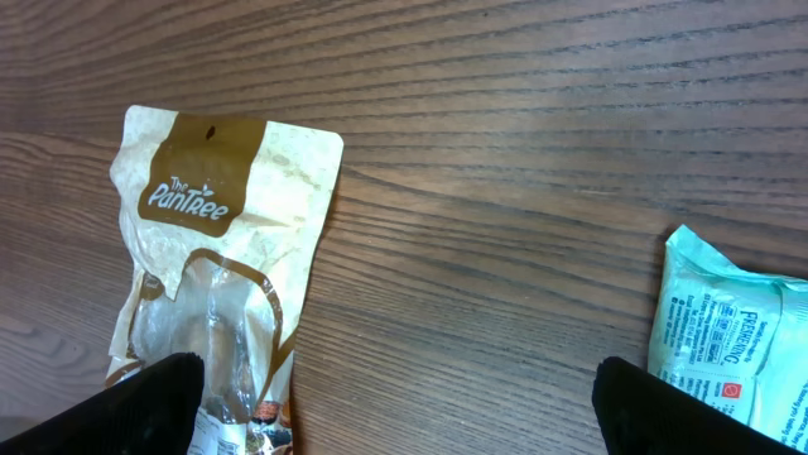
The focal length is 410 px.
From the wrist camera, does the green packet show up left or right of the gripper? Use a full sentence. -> Compared with the jaws, the green packet is off to the right.
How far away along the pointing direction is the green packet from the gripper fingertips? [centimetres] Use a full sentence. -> In the pointing direction, the distance still to close between the jaws and the green packet is 3.1 cm.
